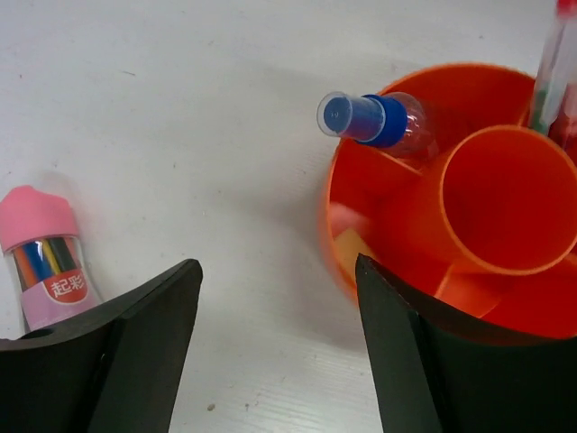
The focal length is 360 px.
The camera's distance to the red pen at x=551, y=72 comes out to 16 centimetres.
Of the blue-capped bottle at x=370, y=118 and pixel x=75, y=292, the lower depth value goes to the blue-capped bottle at x=370, y=118.
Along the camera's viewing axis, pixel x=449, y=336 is 7 centimetres out.
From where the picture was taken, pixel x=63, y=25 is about 27 centimetres away.
